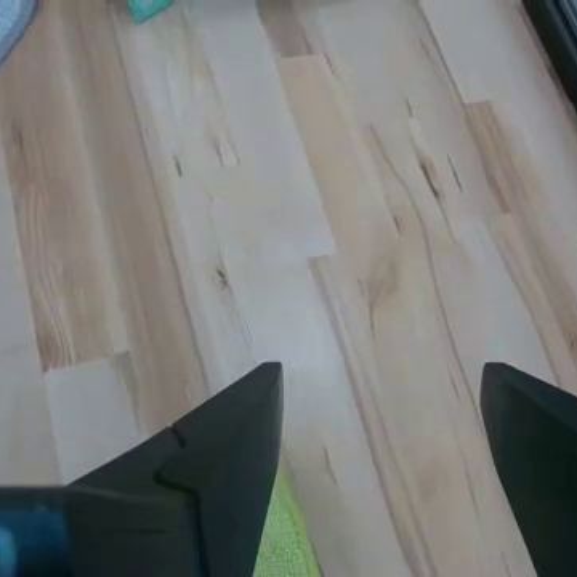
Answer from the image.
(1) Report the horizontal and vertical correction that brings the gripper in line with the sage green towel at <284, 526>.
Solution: Move the gripper 36 mm left and 150 mm down.
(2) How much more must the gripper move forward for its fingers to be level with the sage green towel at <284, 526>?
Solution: Approximately 110 mm.
